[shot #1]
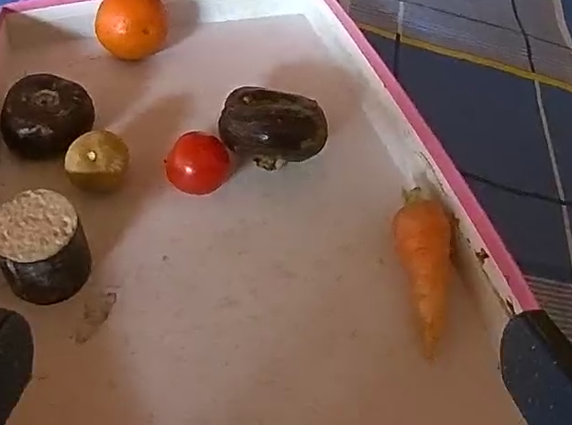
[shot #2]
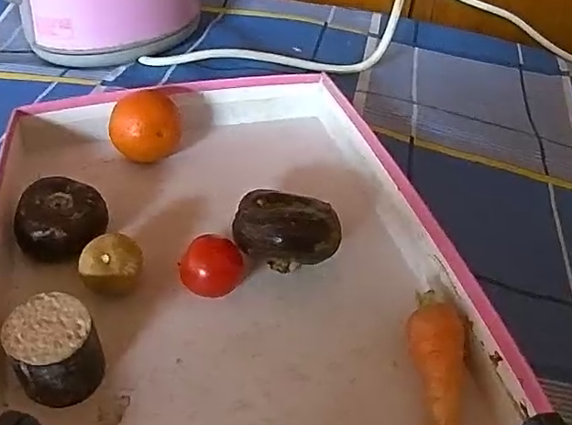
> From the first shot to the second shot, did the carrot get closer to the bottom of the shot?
Yes
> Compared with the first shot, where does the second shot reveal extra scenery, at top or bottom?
Top
